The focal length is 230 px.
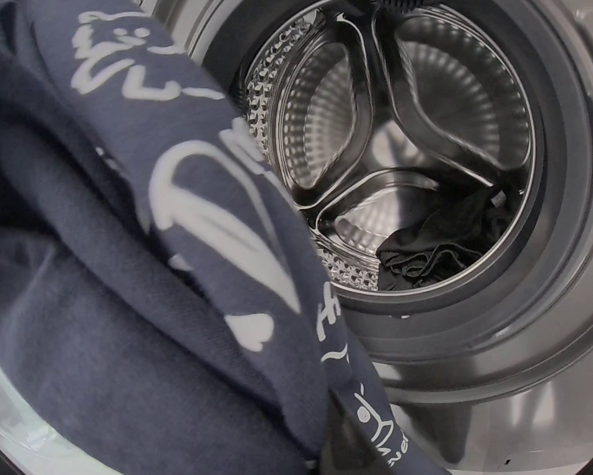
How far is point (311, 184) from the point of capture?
488mm

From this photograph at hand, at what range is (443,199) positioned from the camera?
35.6cm

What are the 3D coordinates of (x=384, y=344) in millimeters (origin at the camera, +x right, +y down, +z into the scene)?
(81, 96, 185)

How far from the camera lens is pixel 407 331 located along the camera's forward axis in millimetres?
182

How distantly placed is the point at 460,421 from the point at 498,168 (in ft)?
1.176

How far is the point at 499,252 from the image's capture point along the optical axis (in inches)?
6.15

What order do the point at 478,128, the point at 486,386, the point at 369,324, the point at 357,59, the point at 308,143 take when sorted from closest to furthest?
the point at 486,386
the point at 369,324
the point at 478,128
the point at 357,59
the point at 308,143

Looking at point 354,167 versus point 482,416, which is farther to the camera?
point 354,167

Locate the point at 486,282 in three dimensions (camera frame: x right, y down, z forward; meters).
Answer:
(0.163, 0.034, 0.158)

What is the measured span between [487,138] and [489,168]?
47 mm

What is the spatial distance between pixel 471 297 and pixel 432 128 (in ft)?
0.910

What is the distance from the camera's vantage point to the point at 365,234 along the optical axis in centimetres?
47.9

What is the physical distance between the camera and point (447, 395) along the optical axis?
157 millimetres

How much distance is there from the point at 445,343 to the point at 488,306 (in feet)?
0.143

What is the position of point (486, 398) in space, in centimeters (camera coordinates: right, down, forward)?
(17.0, 13.7, 13.4)

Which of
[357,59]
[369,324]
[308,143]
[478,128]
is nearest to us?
[369,324]

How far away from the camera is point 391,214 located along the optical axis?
429 millimetres

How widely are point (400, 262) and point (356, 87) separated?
0.981 feet

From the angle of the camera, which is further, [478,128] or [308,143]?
[308,143]

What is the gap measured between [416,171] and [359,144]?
0.107m

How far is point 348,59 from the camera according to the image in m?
0.345

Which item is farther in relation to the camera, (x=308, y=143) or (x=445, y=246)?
(x=308, y=143)

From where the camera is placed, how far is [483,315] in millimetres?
127
